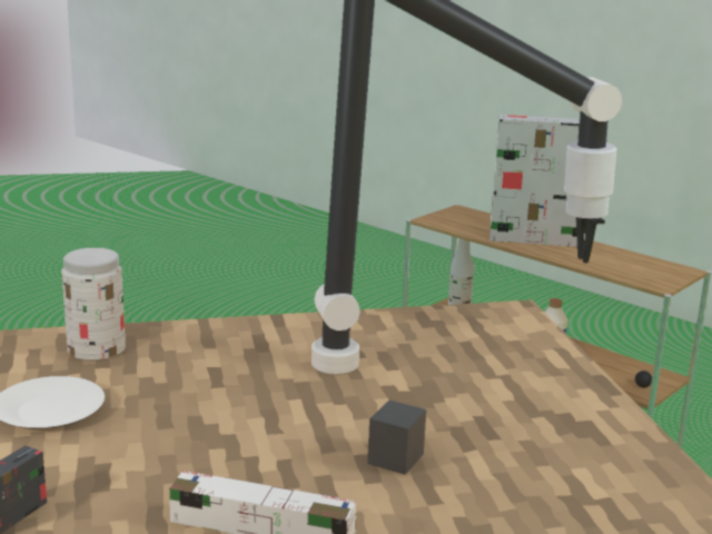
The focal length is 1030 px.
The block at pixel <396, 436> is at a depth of 1.3 m.
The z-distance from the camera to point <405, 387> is 1.5 m.
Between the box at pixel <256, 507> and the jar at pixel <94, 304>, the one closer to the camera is the box.
